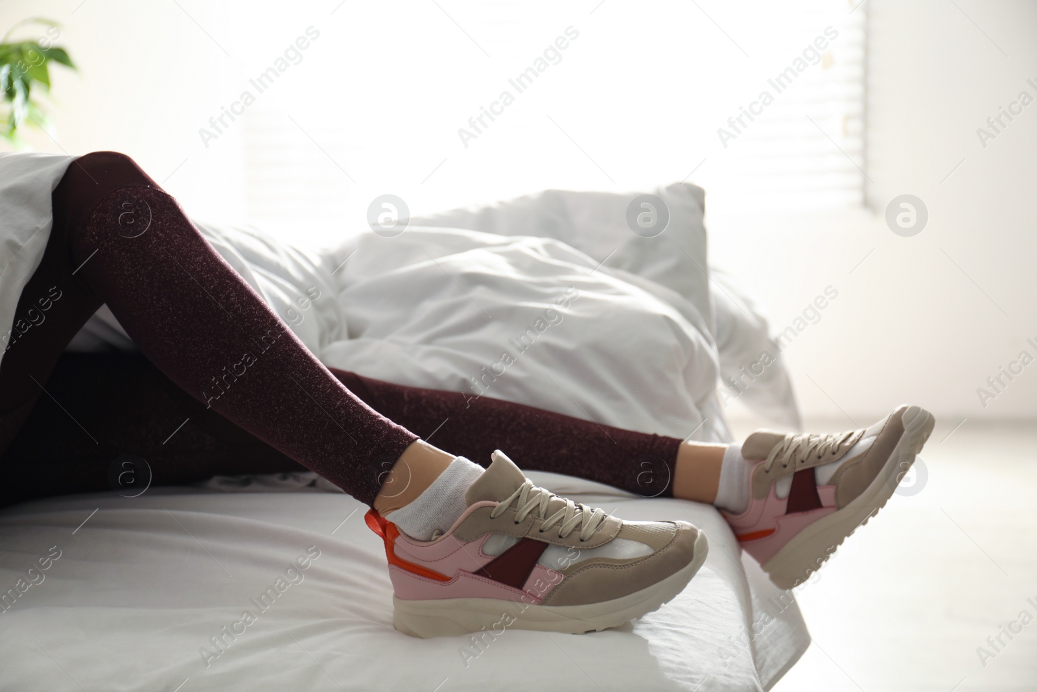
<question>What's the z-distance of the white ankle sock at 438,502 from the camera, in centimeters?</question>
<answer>Around 94.0 centimeters</answer>
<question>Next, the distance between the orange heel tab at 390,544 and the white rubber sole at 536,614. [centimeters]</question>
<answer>Around 13.8 centimeters</answer>
